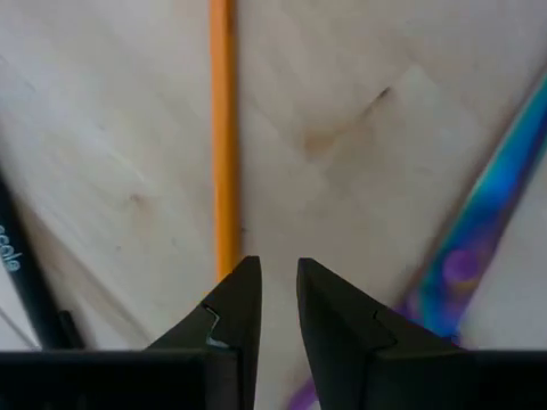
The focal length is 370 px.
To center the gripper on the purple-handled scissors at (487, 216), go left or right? My answer: right.
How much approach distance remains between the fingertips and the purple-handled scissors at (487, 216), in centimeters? 0.7 cm in the pointing direction.
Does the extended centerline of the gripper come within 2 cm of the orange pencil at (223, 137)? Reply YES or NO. NO
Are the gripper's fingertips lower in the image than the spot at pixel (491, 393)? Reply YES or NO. NO.
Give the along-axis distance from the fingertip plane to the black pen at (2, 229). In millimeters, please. Looks like 30 mm.
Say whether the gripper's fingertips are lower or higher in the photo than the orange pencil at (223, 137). In the photo, the gripper's fingertips appear lower than the orange pencil at (223, 137).
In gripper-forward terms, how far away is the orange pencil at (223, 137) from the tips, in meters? It's 0.029 m.
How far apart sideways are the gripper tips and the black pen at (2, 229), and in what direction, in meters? 0.101 m to the left, roughly.
